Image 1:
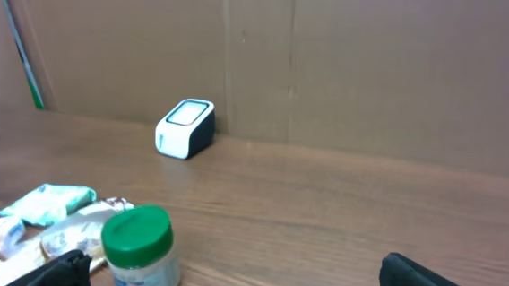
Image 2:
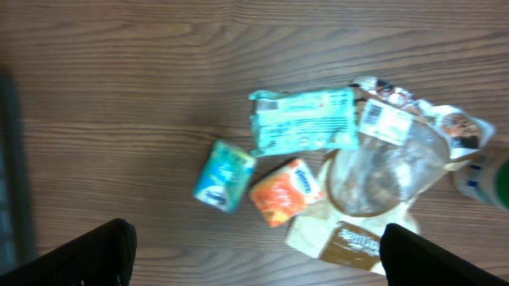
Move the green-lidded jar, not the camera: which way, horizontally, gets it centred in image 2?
left

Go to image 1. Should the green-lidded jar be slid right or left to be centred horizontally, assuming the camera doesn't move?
right

